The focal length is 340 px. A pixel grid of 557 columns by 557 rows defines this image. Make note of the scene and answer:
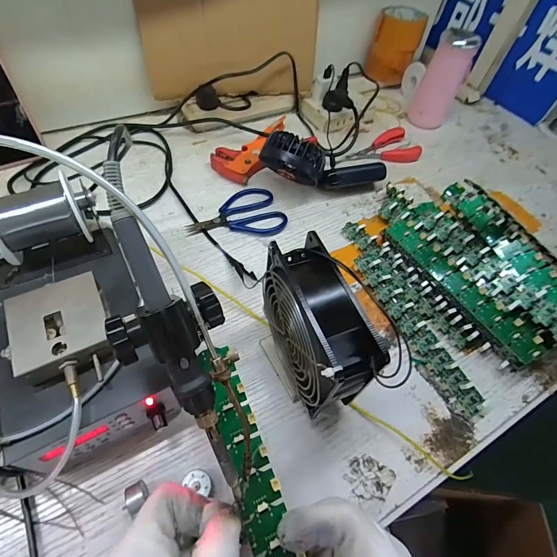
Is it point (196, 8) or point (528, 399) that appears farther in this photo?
point (196, 8)

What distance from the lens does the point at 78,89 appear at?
0.467 meters

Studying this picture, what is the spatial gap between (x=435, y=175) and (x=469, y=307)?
0.867 ft

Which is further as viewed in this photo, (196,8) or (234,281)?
(196,8)

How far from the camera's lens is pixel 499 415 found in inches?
13.21

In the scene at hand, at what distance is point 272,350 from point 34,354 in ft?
0.644

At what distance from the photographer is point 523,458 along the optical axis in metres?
1.094

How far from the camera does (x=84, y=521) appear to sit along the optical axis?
26.0cm

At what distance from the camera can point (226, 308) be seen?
1.221 ft

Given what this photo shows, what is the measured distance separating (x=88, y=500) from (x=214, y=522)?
12.8 cm

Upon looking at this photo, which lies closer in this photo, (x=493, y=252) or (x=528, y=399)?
(x=528, y=399)

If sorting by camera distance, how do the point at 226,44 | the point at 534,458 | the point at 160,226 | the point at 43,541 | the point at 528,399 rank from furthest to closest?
the point at 534,458 > the point at 226,44 > the point at 160,226 > the point at 528,399 > the point at 43,541

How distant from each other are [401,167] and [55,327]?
514mm

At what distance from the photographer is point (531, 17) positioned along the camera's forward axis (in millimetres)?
572

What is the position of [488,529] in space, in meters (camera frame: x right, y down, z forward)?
(0.424, 0.507, 0.714)

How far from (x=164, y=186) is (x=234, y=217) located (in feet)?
0.371

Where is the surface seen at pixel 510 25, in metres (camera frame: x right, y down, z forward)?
(0.391, -0.427, 0.573)

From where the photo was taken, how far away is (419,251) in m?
0.404

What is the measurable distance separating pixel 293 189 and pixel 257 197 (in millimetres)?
59

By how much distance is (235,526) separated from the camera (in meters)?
0.211

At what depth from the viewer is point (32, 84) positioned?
0.432 metres

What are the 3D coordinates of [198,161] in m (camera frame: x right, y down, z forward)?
(-0.121, -0.176, 0.504)

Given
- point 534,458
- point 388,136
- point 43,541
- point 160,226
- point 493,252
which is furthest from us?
point 534,458
